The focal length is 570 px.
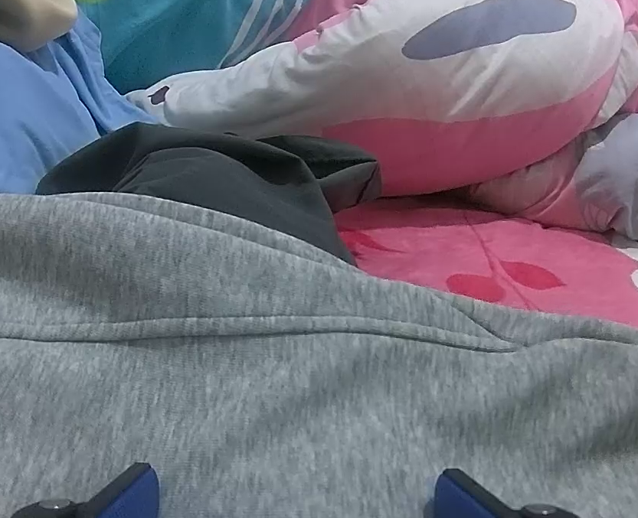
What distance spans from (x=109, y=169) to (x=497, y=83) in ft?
1.082

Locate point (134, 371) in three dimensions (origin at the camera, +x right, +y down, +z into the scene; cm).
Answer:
(-5.5, 3.3, 16.3)

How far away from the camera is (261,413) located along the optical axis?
16.2cm

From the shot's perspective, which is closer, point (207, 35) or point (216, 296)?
point (216, 296)

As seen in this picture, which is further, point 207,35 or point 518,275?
point 207,35

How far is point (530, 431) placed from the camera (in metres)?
0.167

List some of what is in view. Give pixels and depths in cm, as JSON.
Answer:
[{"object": "grey sweatshirt", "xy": [154, 373], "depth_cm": 16.5}, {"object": "pink quilt", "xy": [483, 75], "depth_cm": 45.4}, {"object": "bed", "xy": [544, 274], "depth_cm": 42.4}]

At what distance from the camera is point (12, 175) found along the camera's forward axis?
0.288 metres

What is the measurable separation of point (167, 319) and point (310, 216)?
0.375ft

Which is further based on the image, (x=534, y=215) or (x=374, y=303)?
(x=534, y=215)

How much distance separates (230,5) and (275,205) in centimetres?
35.6

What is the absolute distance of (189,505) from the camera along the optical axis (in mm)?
135

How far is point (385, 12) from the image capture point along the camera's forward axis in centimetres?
42.0

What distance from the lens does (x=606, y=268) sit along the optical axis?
0.449 metres

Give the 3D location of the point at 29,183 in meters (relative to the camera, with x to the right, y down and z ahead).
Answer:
(-0.165, -0.048, 0.298)

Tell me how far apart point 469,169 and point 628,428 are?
366 mm

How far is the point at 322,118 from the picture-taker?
42.9 centimetres

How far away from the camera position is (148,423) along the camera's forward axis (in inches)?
5.96
